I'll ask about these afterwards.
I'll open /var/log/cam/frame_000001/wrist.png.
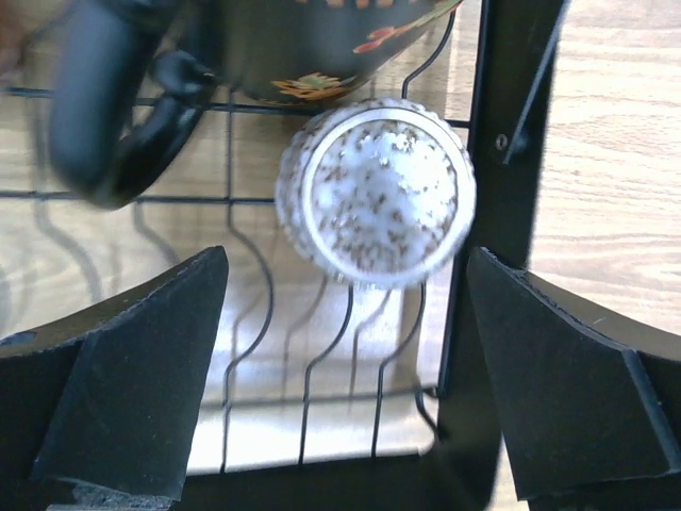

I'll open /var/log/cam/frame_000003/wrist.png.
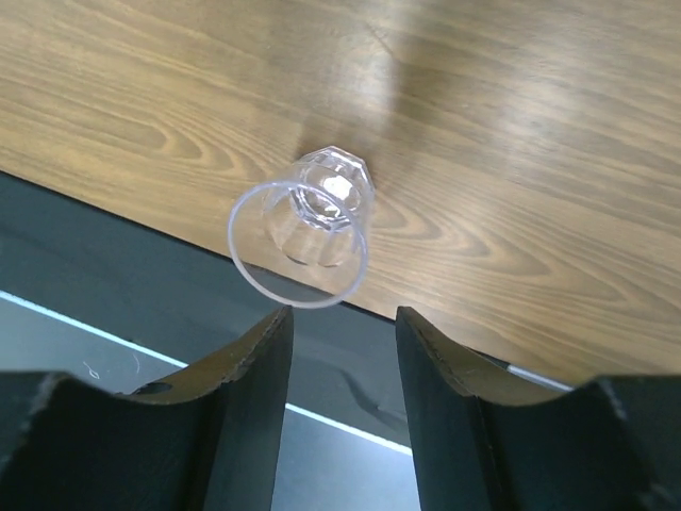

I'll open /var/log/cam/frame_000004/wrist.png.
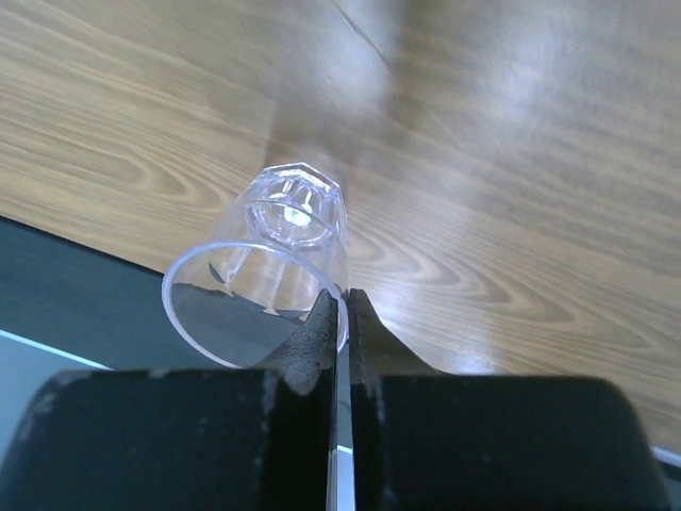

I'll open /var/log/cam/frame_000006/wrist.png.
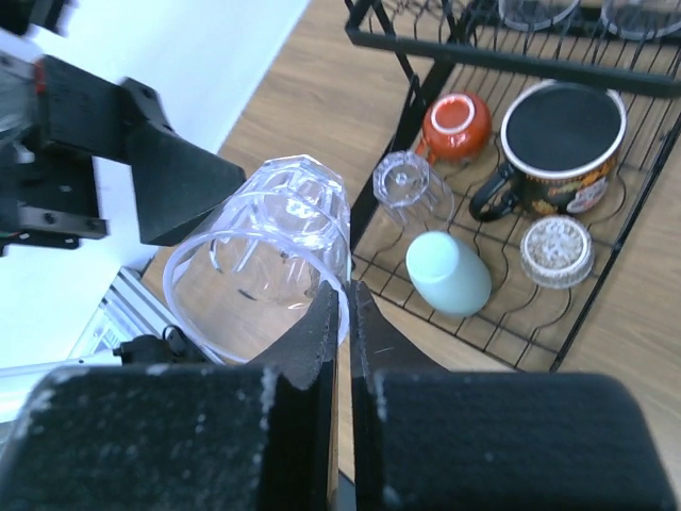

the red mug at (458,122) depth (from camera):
524 mm.
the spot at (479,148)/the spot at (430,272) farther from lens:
The spot at (479,148).
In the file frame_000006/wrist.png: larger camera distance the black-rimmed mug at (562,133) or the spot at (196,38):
The spot at (196,38).
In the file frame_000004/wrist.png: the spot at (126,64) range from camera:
191 mm.
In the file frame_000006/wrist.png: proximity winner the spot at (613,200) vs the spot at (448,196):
The spot at (613,200).
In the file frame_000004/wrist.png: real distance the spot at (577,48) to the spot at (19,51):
248 mm.
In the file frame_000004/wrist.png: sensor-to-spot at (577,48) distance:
158 mm.
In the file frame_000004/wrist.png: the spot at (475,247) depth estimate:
216 mm.
